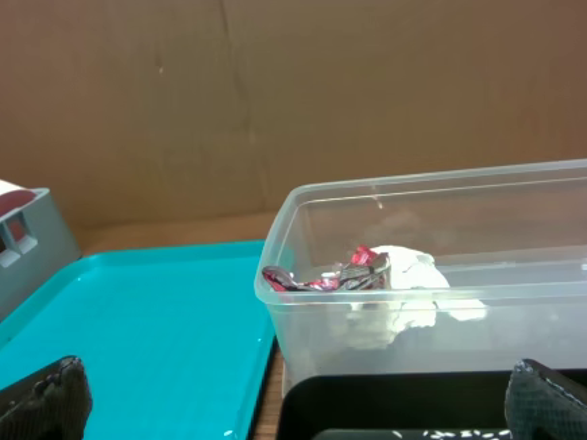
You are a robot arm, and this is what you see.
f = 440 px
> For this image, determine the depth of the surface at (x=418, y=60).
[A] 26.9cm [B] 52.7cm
[B] 52.7cm
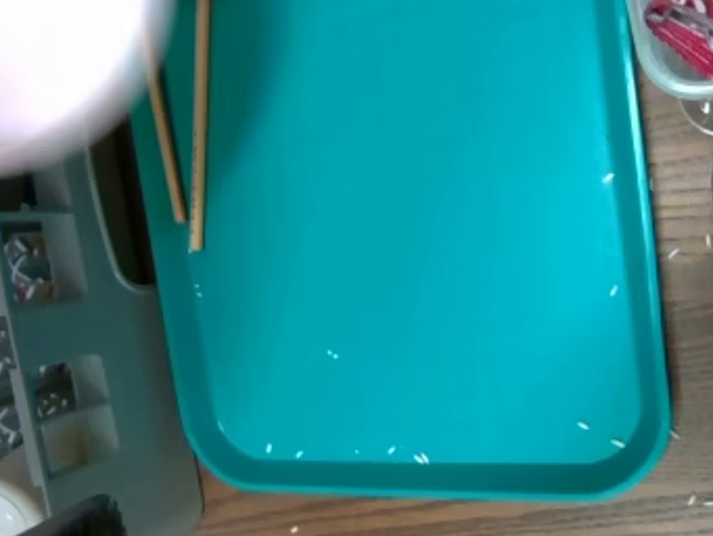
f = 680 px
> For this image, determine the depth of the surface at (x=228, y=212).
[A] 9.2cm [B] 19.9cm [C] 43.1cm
[C] 43.1cm
